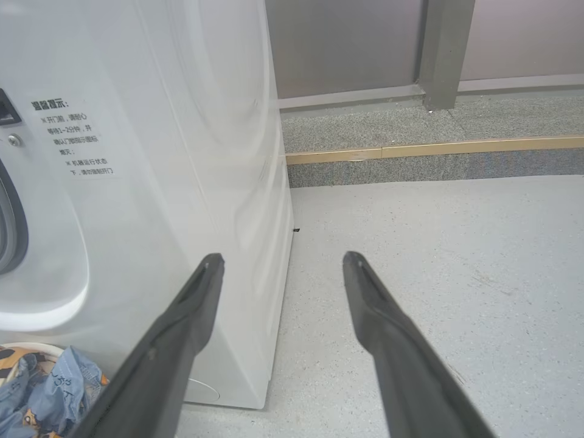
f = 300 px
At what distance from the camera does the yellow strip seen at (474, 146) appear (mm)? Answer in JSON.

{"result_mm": 838}

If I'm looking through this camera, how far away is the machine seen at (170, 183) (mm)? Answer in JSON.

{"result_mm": 205}

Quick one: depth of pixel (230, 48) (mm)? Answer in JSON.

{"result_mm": 321}

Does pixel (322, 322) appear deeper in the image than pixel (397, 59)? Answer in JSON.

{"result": false}

